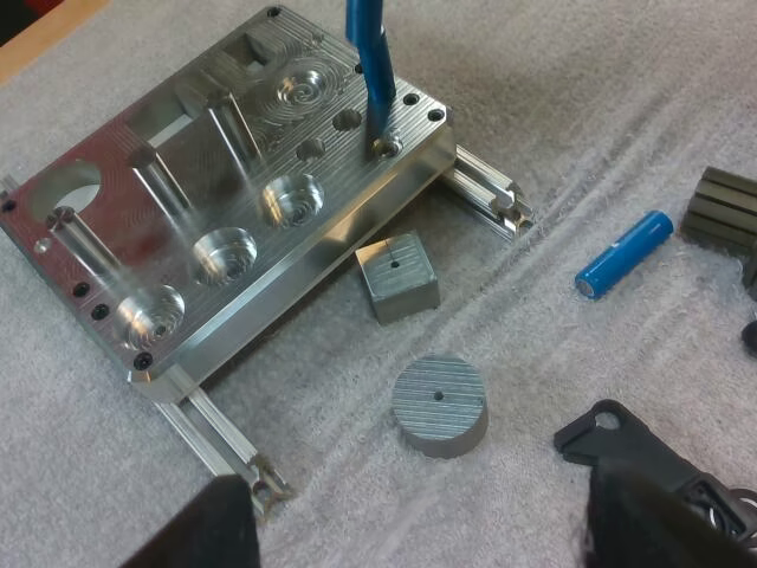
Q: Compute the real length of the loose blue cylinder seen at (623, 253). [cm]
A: 6.9 cm
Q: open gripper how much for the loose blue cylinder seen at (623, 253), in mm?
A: 18 mm
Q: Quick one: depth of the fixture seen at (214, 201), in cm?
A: 43.6 cm
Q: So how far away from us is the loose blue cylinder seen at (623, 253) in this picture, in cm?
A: 42.2 cm
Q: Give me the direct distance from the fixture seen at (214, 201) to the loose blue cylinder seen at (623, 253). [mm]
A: 245 mm
